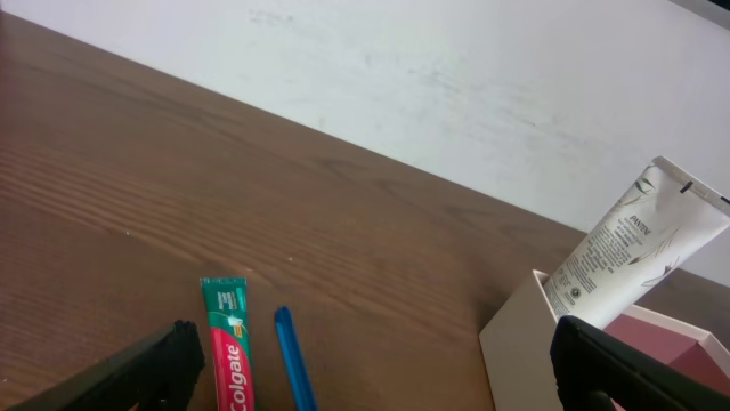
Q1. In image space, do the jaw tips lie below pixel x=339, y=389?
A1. No.

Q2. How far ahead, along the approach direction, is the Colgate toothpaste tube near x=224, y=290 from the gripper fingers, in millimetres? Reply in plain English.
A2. Measured along the approach axis, the fingertips are short of the Colgate toothpaste tube near x=224, y=290 by 155 mm.

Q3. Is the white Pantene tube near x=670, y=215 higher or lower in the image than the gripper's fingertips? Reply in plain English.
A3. The white Pantene tube near x=670, y=215 is higher in the image.

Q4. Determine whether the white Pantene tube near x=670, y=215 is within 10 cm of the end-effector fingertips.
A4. no

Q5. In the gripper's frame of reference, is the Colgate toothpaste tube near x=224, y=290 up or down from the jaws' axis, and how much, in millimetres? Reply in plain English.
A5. In the gripper's frame, the vertical correction needed to align with the Colgate toothpaste tube near x=224, y=290 is 110 mm down.

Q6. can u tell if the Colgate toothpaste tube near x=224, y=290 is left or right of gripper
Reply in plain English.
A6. Relative to my fingers, the Colgate toothpaste tube near x=224, y=290 is on my left.

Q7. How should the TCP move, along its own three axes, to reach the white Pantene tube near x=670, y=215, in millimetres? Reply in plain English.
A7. Measured from the fingertips in the gripper's frame, the white Pantene tube near x=670, y=215 lies 198 mm right, 38 mm down and 143 mm forward.

